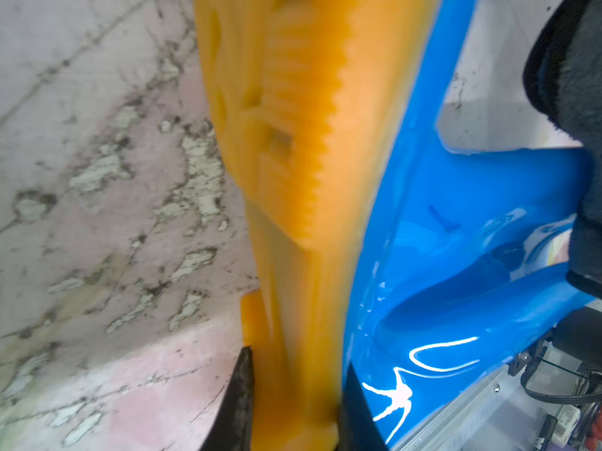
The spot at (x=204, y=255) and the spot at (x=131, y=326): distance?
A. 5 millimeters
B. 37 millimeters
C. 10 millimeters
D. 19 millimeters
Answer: B. 37 millimeters
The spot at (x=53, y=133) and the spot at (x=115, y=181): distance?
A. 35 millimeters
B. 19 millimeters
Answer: B. 19 millimeters
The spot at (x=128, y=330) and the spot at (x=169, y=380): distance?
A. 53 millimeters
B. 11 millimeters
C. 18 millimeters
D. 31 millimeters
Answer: D. 31 millimeters
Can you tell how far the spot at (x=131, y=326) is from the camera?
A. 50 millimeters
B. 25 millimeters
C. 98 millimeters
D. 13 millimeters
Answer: C. 98 millimeters
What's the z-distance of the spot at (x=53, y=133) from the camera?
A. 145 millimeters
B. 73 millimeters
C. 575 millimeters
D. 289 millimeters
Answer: B. 73 millimeters
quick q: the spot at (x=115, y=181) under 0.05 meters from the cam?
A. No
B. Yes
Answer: A. No
